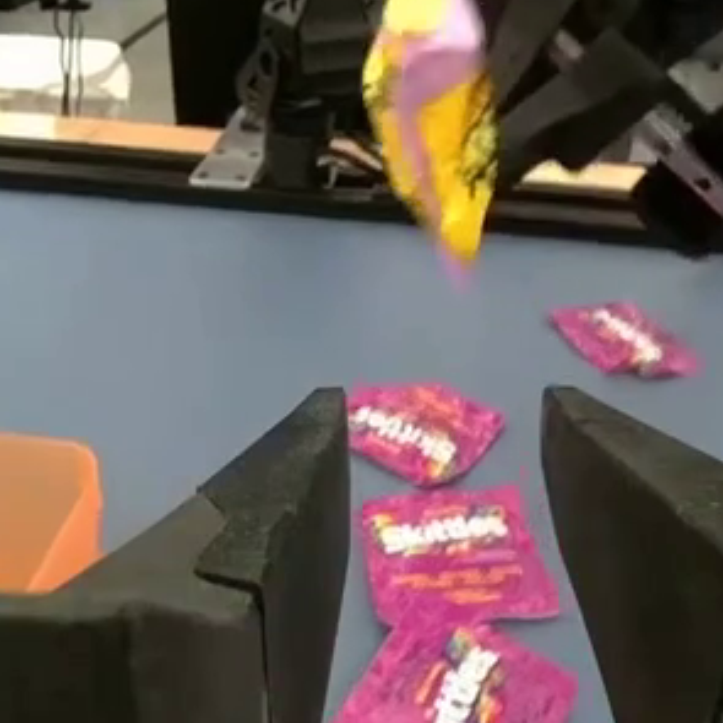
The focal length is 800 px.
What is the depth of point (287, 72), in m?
0.59
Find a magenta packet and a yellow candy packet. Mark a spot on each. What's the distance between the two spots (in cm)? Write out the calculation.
Magenta packet: pixel (457, 569), depth ~ 34.7 cm
Yellow candy packet: pixel (425, 79), depth ~ 20.0 cm
Gap in the image plane ~ 17.6 cm
Depth gap = 34.7 - 20.0 = 14.7 cm
Distance = sqrt(gap in the image plane**2 + depth gap**2) = sqrt(17.6**2 + 14.7**2) = 22.9 cm
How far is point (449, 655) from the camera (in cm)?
31.0
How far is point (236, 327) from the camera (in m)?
0.51
